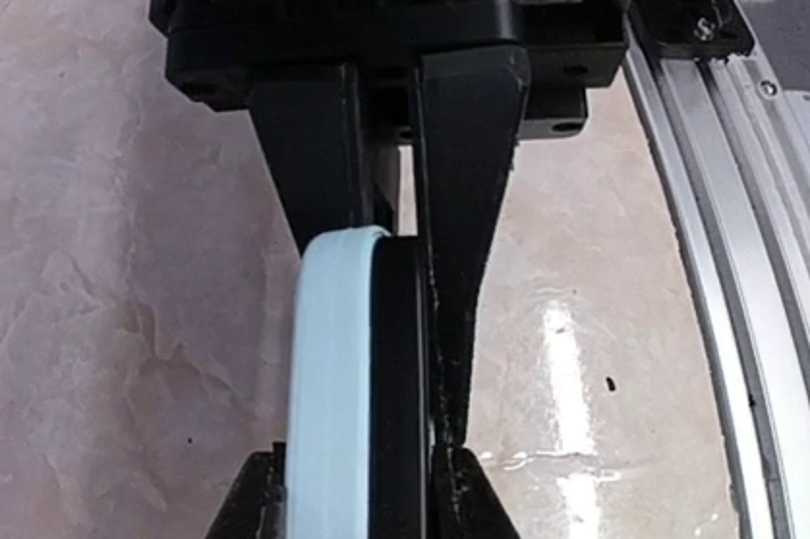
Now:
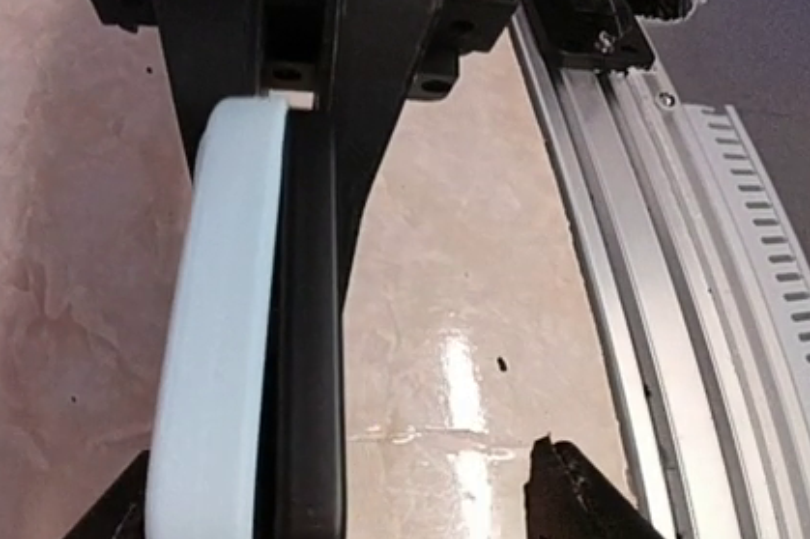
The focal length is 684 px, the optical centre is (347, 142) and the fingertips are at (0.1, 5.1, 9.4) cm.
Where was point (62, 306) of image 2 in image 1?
[173, 346]
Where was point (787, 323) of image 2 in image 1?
out of view
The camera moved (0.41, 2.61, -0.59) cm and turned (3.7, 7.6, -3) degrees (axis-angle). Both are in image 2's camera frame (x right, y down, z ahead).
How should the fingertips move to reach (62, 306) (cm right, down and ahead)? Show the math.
Same point in image 1: (173, 346)
Lens distortion: significant, but it mostly cancels in the depth
Corrected for the turn = (173, 346) rotated by (-3.7, -7.6, 3) degrees = (55, 393)
Parallax in y = 393 - 306 = 87 px
Pixels from centre = 393 - 142 = 251 px
Depth = (focal length * move down - pixels from centre * move ahead) / parallax = (684 * 2.61 - 251 * (-0.59)) / 87 = (1785.24 - (-148.09)) / 87 = 1933.33 / 87 = 22.2 cm
Right of the camera ≈ -10.1 cm
Down from the camera ≈ 5.8 cm
Offset = (right, down, depth) - fingertips = (-10.1, 5.8, 22.2) - (0.1, 5.1, 9.4) = (-10.2, 0.7, 12.8) cm
Between the fingers? no
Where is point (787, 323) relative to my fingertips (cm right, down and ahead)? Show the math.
Same point in image 1: out of view, so can't triangulate
Depth ≈ 25.9 cm
Right of the camera ≈ 20.0 cm
Down from the camera ≈ 8.3 cm
Offset = (right, down, depth) - fingertips = (20.0, 8.3, 25.9) - (0.1, 5.1, 9.4) = (19.9, 3.2, 16.5) cm
Between the fingers? no
